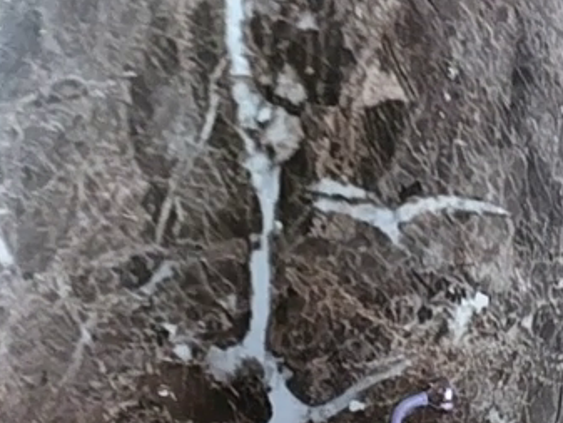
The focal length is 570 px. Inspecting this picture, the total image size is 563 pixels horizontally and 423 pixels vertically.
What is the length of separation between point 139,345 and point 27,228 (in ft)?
0.142

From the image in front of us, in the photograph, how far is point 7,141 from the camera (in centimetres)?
13.7

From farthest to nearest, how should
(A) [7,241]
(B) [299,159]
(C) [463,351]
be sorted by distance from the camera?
(C) [463,351] > (B) [299,159] > (A) [7,241]

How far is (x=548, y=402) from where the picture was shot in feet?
0.651

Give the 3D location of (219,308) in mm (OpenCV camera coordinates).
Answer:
(-17, 27, 157)

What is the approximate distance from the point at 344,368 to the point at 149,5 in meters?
0.120

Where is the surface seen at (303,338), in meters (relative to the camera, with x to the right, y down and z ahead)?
(0.006, 0.037, 0.165)

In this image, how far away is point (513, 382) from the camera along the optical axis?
192 millimetres

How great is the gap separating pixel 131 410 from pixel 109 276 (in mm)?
39

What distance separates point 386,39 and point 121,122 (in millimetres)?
83

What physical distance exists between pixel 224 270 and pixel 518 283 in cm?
10.5

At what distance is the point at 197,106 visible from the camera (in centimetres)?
15.2

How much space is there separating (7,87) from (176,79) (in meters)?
0.046

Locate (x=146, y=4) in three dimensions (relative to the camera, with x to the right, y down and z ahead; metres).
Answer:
(-0.037, -0.056, 0.146)

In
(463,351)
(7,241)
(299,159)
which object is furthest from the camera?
(463,351)

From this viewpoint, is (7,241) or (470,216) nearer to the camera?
(7,241)

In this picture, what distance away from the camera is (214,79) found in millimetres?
153

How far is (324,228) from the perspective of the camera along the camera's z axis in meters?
0.165

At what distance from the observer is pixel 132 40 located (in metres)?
0.145

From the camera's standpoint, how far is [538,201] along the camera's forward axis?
19.0 centimetres

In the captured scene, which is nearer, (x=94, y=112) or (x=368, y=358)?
(x=94, y=112)

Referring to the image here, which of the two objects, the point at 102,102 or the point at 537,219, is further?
the point at 537,219

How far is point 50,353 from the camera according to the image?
0.143 m
